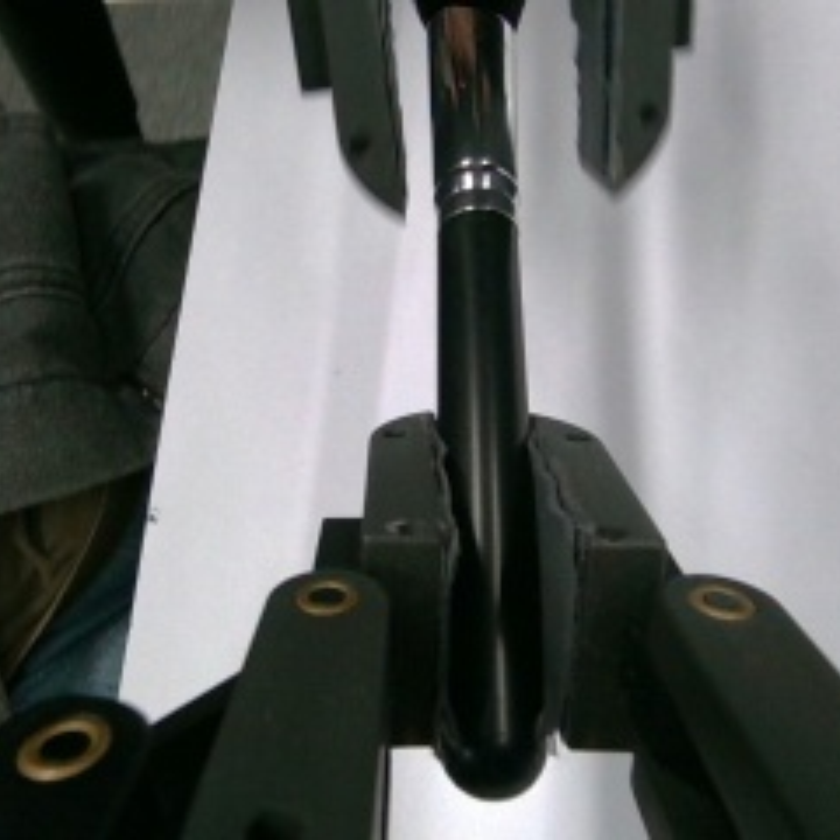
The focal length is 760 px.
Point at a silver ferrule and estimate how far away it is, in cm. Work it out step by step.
Pixel: (470, 57)
Edges: (430, 114), (511, 113)
Apparent size = sqrt((511 - 430)**2 + (114 - 113)**2) = 81 px
Physical size ~ 1.2 cm
Distance = focal length * physical size / apparent size = 760 * 1.2 / 81 = 11.3 cm
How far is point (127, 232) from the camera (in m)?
0.298
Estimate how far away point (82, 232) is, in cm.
29.8
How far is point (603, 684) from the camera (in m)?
0.072
